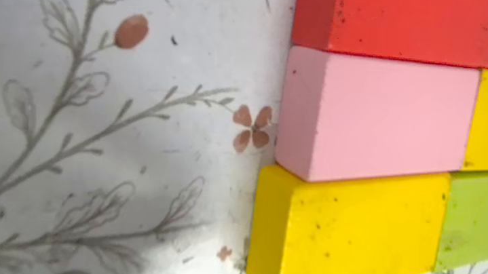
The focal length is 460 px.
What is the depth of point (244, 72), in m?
0.111
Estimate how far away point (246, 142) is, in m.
0.115
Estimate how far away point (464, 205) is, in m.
0.140
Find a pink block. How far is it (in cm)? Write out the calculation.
Position in the image: (371, 116)
Edge pixels: (368, 177), (384, 59)
Size in the image = sqrt((384 - 368)**2 + (177 - 59)**2) = 119 px
Physical size ~ 2.9 cm
Distance from the camera = focal length * physical size / size in the image = 460 * 2.9 / 119 = 11.2 cm
